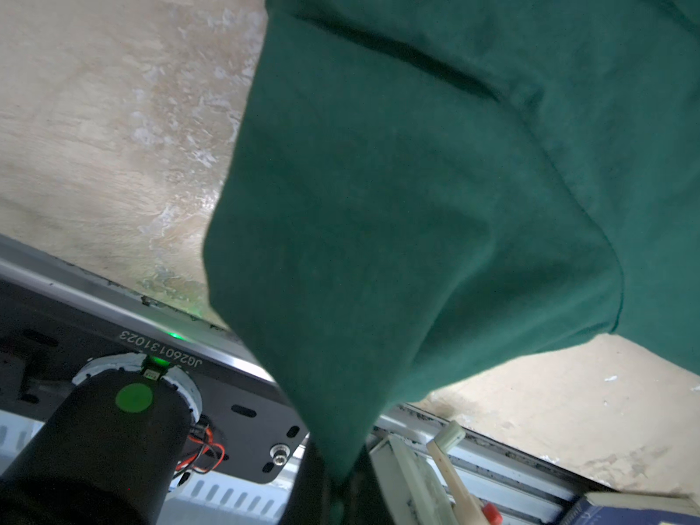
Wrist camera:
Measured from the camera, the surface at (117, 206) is thirteen centimetres away.
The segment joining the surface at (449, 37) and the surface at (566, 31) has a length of five centimetres.
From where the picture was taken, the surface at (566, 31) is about twelve centimetres away.
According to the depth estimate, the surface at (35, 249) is thirteen centimetres from the camera.
